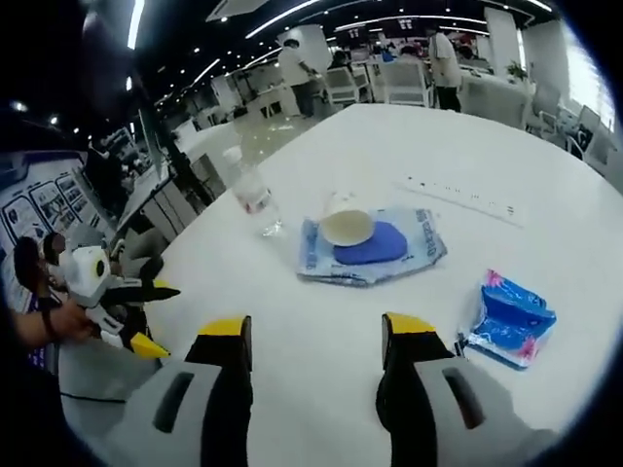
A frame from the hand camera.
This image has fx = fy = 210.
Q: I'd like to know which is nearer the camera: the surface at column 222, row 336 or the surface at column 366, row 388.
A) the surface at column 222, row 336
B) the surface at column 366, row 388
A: A)
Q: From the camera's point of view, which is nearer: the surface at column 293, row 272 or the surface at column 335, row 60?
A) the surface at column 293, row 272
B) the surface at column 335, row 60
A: A)
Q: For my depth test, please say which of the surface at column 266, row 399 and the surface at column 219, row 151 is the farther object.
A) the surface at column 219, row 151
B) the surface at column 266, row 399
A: A)
